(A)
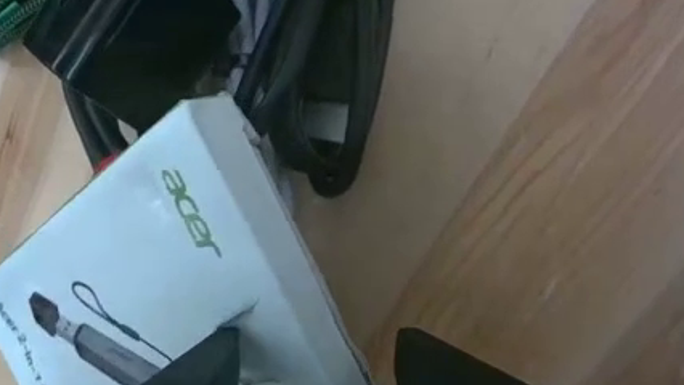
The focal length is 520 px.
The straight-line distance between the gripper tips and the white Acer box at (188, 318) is 3cm.
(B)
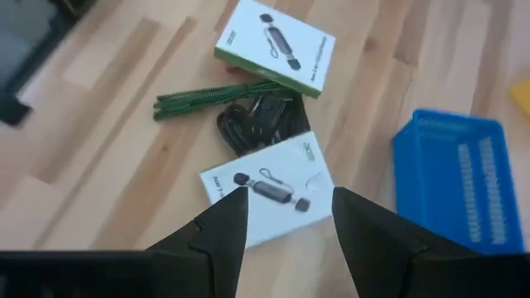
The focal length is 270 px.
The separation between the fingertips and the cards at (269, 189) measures 15cm.
